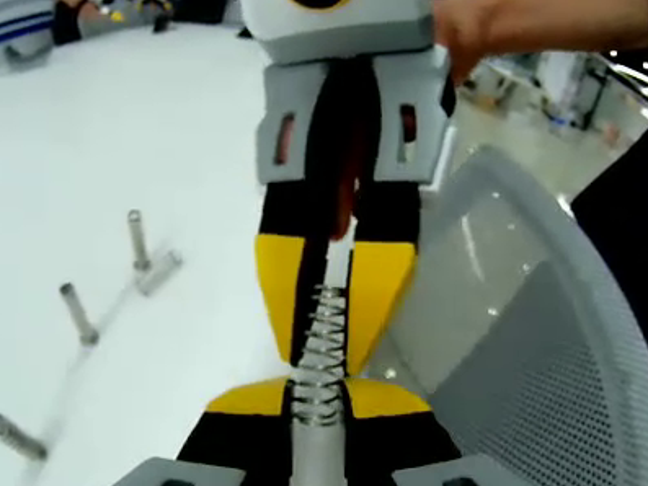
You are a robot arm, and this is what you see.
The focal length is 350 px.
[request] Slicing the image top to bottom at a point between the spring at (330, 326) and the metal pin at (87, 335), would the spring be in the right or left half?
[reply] right
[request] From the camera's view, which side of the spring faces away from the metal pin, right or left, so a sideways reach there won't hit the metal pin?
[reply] right
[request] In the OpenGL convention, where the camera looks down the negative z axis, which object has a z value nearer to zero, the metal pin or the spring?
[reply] the spring
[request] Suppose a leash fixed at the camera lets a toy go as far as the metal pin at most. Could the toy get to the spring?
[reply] yes
